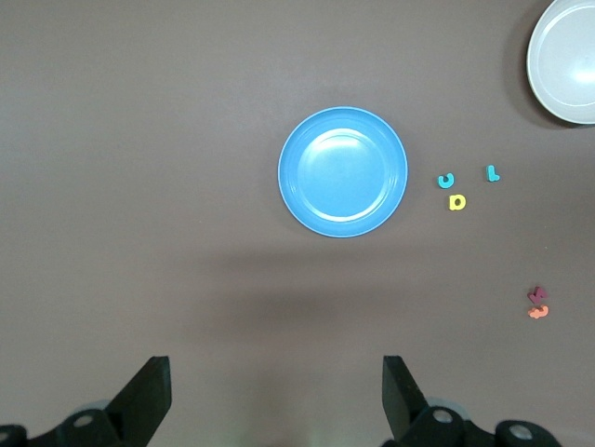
Looking at the image, how far left or right of the fingertips is the blue plate at (344, 158)?
Options: left 7.8 cm | right 7.8 cm
right 7.8 cm

Am I supposed to move up or down in my camera frame to point at the blue plate at (344, 158)?
Options: down | up
up

How far forward is the blue plate at (344, 158), measured from the fingertips along where the gripper points?
Options: 18.6 cm | 41.3 cm | 27.7 cm
41.3 cm

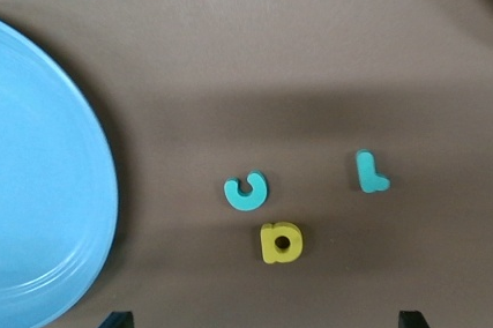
Looking at the image, how far left or right of the fingertips is the blue plate at (21, 184)?
Options: left 15.0 cm | right 15.0 cm
left 15.0 cm

Am I supposed to move up or down in my camera frame to point at the blue plate at (21, 184)?
Options: up | down
up

How far forward is the blue plate at (21, 184), measured from the fingertips along where the gripper points?
Options: 21.2 cm | 9.7 cm
9.7 cm

